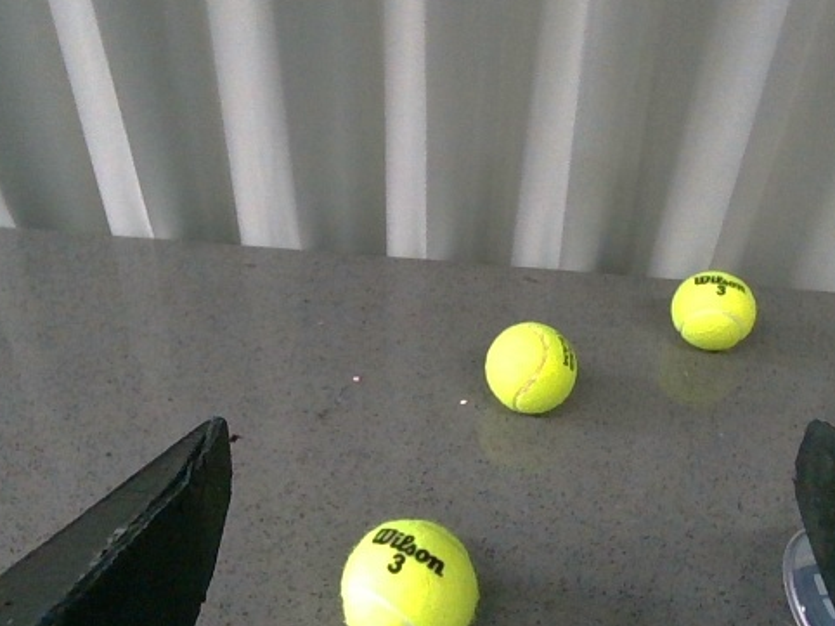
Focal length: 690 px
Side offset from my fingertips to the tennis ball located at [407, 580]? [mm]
Left by 26 millimetres.
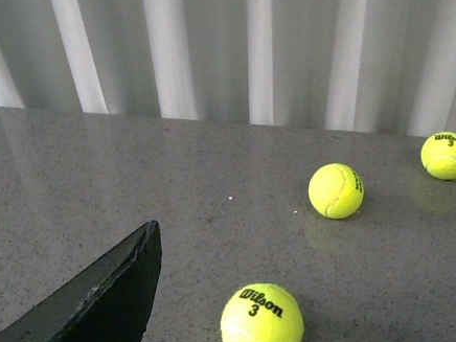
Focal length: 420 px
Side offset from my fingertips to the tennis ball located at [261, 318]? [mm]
Left by 29 millimetres.
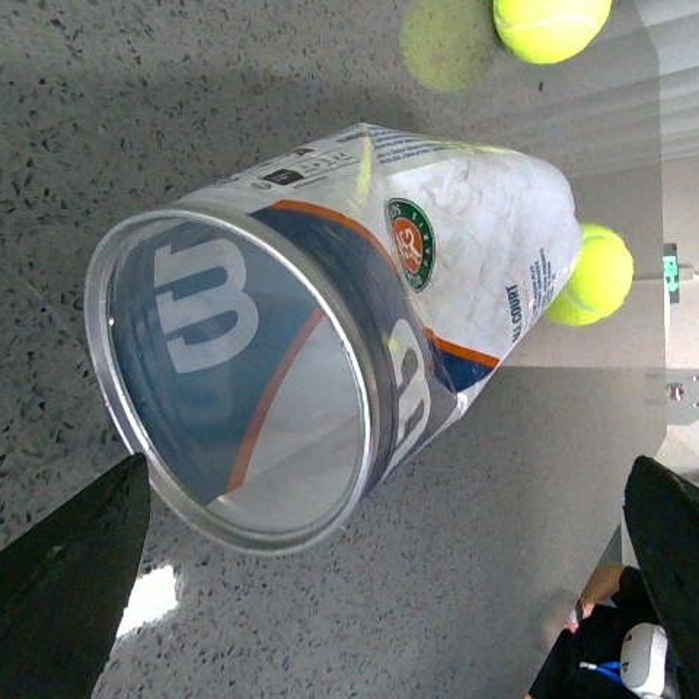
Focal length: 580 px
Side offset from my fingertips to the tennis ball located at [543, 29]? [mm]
Right by 114 millimetres.
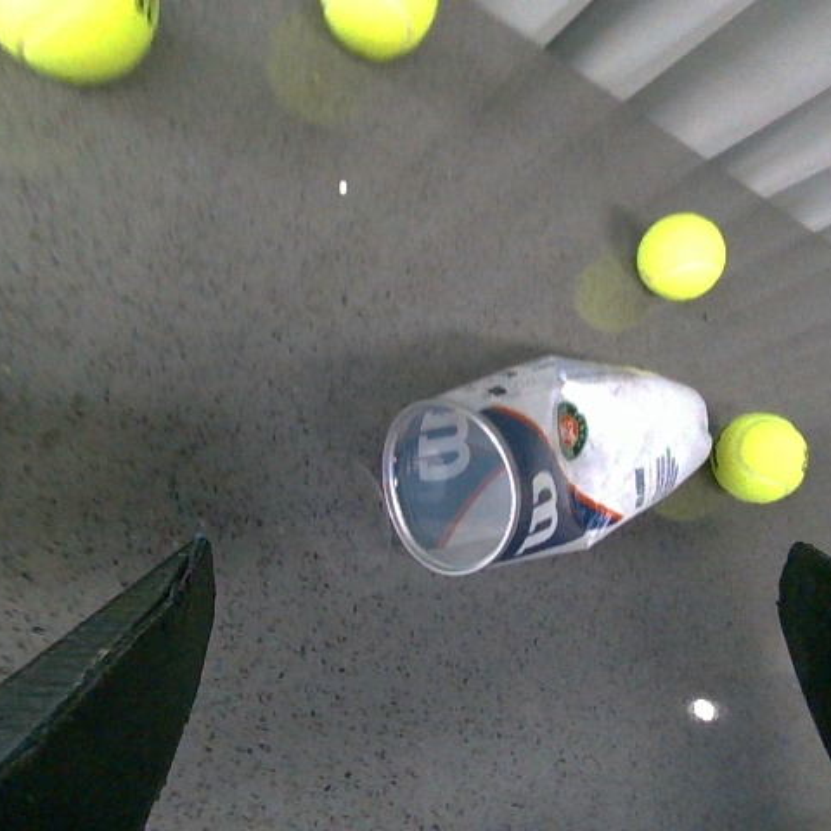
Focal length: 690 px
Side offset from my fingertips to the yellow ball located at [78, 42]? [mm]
Left by 140 millimetres.
